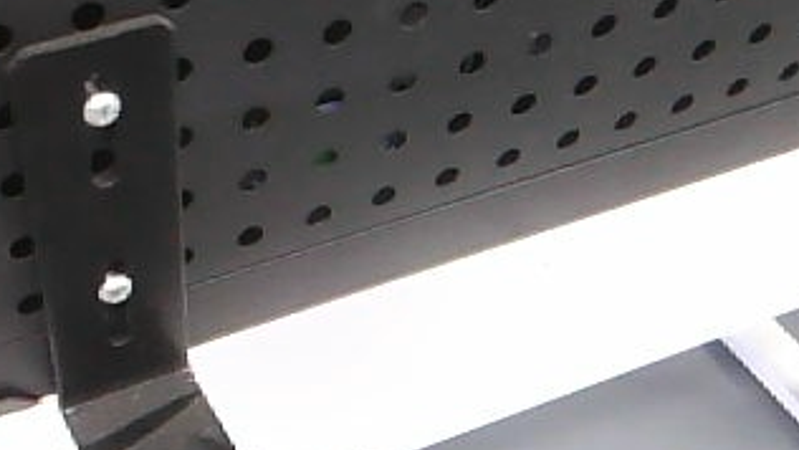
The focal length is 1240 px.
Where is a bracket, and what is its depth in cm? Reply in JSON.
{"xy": [94, 120], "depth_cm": 21.9}
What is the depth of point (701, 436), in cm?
133.2
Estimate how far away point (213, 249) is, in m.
0.260
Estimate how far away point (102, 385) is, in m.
0.269
